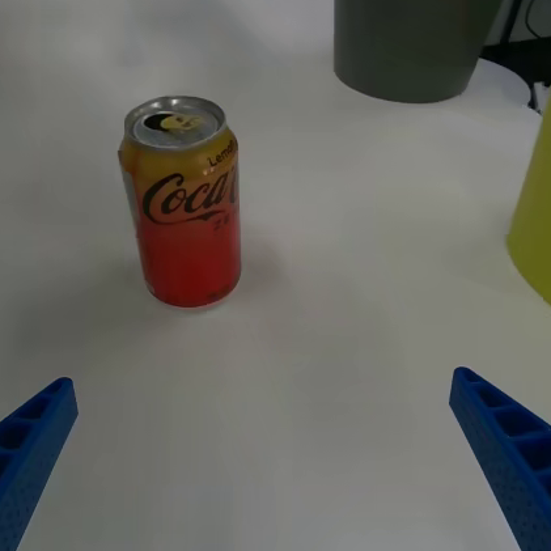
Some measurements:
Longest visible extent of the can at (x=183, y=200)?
Around 12.9 cm
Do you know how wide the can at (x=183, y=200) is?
Around 6.0 cm
